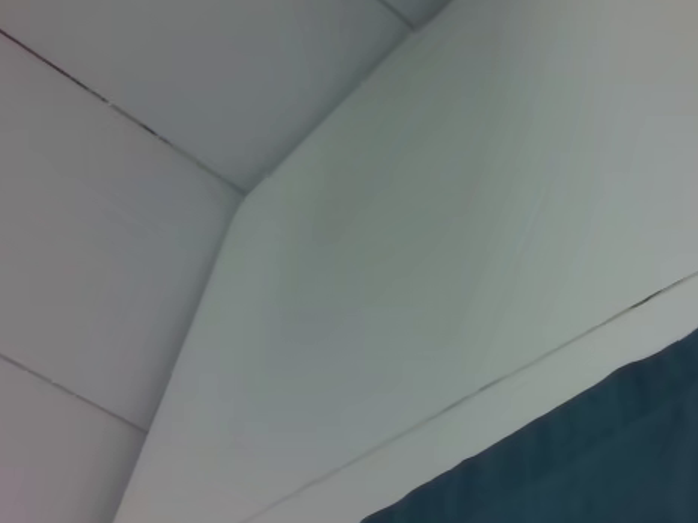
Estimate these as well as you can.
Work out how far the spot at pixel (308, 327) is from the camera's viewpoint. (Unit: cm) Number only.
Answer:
80.8
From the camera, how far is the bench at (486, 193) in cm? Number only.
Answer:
65.3
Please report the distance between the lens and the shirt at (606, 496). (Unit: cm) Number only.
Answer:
38.6
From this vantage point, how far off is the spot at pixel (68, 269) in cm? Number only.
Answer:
109.1
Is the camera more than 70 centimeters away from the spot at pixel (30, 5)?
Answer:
yes
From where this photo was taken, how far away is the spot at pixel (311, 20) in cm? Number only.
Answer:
107.5
